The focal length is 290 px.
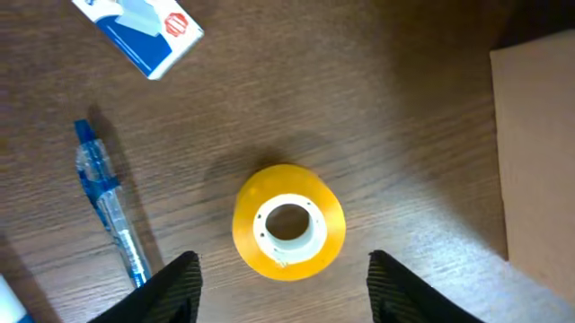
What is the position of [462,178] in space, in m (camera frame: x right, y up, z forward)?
(0.100, -0.009, 0.167)

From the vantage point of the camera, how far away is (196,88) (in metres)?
0.137

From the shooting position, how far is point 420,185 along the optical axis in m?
0.164

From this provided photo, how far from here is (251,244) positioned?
0.137 metres

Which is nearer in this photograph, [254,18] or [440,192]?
[254,18]

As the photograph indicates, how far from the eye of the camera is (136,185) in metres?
0.143

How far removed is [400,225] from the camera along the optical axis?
0.168m

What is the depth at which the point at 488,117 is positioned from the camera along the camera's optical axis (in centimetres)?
16.1

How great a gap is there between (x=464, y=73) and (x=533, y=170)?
0.198ft

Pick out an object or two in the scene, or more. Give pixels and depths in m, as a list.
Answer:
- yellow tape (287, 222): 0.158 m
- blue pen (112, 215): 0.137 m

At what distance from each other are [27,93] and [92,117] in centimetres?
2.7

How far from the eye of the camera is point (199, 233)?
6.02 inches

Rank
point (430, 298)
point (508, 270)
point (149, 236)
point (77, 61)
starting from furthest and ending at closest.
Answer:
point (508, 270) > point (149, 236) > point (77, 61) > point (430, 298)

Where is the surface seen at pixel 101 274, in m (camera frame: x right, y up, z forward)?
(-0.097, -0.058, 0.150)

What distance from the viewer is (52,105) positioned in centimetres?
13.0

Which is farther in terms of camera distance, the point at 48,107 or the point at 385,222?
the point at 385,222

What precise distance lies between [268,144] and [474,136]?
11.6 centimetres

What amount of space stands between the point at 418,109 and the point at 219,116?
0.103 meters
